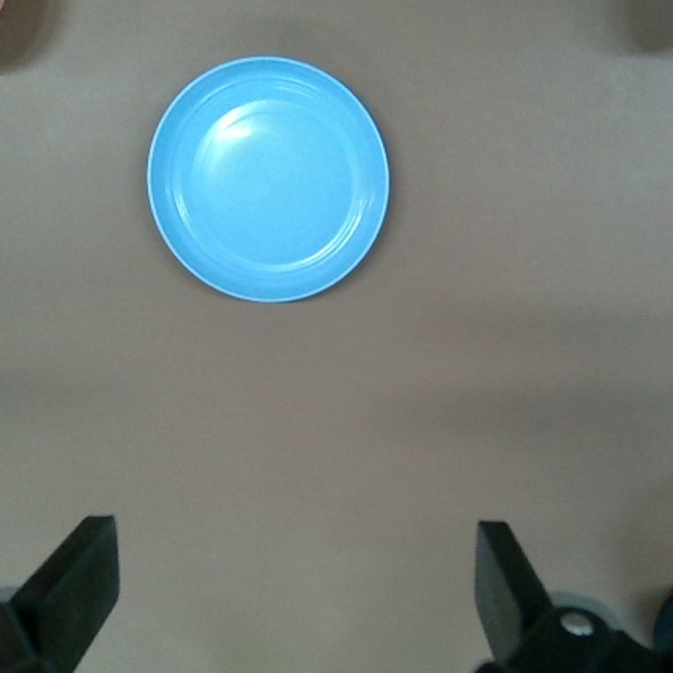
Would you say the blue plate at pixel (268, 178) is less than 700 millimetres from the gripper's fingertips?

Yes.

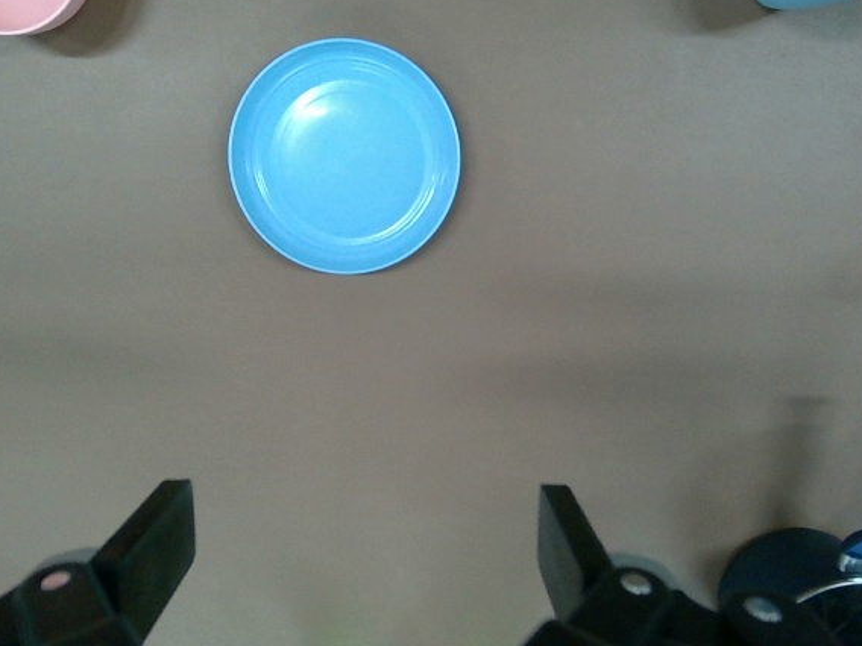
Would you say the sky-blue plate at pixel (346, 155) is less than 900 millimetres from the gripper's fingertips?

Yes.

